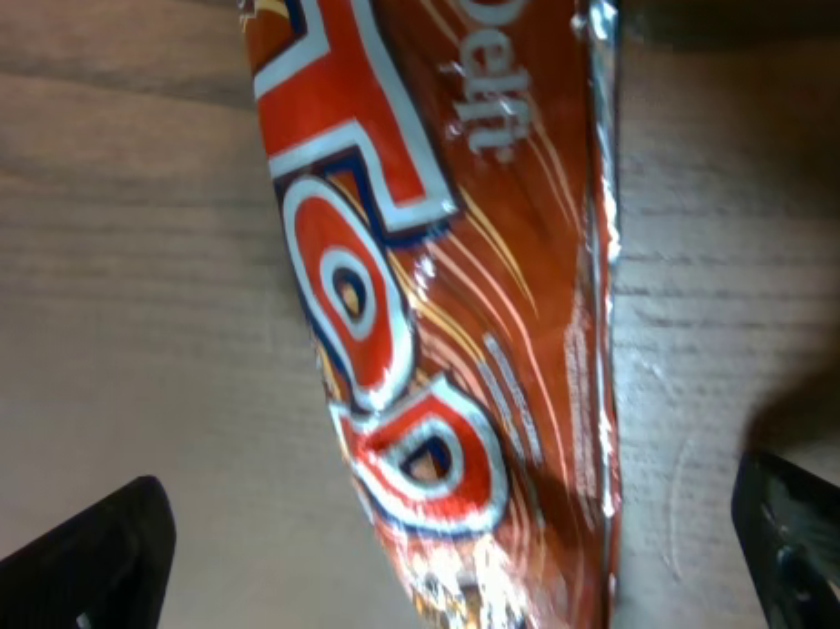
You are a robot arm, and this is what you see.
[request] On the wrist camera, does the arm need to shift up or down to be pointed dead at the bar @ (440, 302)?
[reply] Up
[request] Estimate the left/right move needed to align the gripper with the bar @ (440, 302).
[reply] 0.1 cm to the right
